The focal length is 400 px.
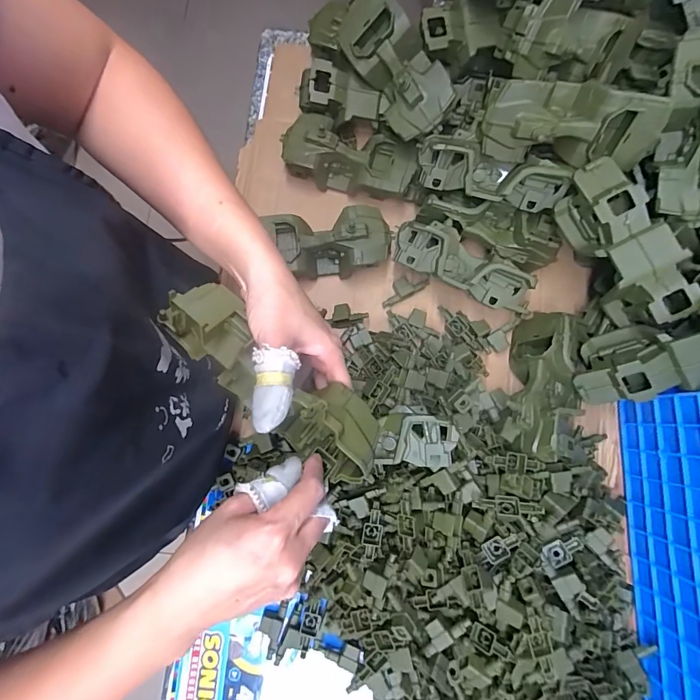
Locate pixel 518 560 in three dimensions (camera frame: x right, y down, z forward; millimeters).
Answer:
(165, 207, 411)

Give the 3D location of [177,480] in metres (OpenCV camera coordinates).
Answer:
(-0.131, 0.098, 0.298)

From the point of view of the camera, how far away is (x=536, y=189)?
18.49 inches

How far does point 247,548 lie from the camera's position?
22.7 centimetres

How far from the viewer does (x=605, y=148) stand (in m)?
0.461

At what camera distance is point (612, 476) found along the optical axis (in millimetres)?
520

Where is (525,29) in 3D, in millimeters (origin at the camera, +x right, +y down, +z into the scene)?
(184, -339, 431)

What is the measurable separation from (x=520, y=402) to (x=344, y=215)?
1.004 ft

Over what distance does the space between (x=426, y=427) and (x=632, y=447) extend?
272mm

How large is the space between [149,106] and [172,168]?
4.5 centimetres

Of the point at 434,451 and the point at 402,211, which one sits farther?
the point at 402,211

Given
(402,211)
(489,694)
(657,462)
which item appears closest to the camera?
(489,694)

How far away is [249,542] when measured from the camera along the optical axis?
22.8 cm

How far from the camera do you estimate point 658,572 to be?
45.5 centimetres

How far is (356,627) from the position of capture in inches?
17.31

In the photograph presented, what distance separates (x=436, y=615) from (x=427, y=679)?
0.065 meters

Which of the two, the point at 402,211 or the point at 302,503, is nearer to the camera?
the point at 302,503

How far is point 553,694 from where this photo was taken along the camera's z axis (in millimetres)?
407

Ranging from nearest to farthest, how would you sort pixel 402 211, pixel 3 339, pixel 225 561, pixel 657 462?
1. pixel 3 339
2. pixel 225 561
3. pixel 657 462
4. pixel 402 211

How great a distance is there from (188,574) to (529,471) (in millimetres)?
352

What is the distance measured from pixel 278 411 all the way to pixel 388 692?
0.414 meters

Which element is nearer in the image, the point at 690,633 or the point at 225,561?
the point at 225,561

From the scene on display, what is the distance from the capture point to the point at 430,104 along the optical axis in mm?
459
